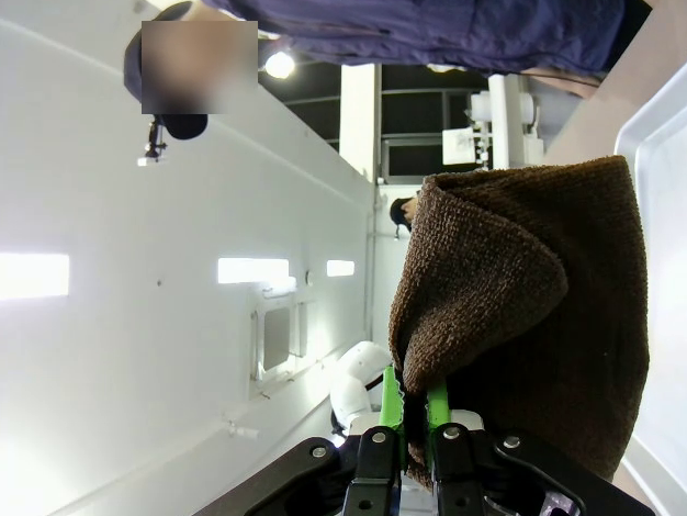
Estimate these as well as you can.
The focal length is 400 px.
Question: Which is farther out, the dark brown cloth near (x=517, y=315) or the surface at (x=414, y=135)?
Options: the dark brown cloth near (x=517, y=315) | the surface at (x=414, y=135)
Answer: the surface at (x=414, y=135)

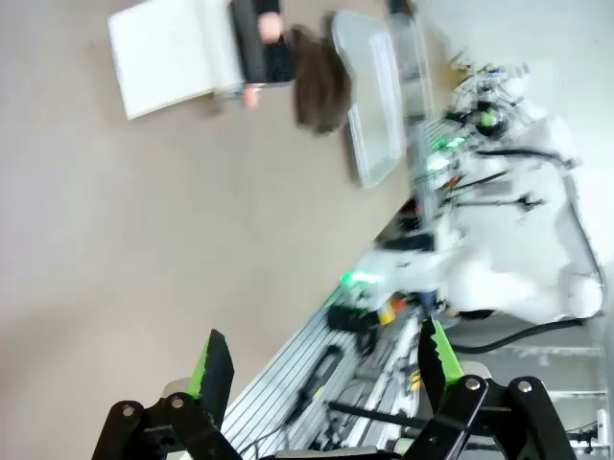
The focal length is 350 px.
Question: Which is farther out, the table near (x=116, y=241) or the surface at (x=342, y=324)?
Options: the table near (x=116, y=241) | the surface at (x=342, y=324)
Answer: the surface at (x=342, y=324)

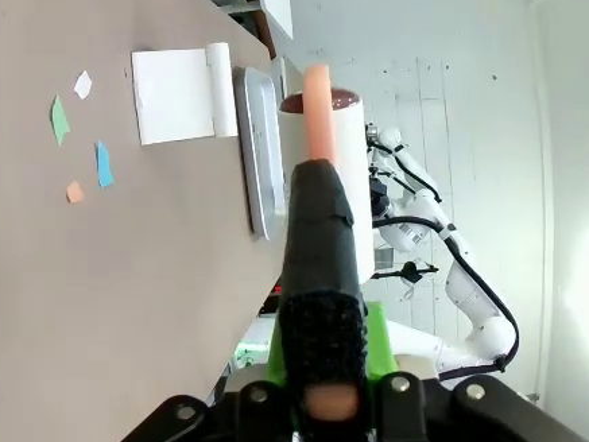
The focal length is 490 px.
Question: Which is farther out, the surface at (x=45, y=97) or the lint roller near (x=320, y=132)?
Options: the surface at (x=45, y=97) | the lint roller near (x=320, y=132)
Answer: the surface at (x=45, y=97)

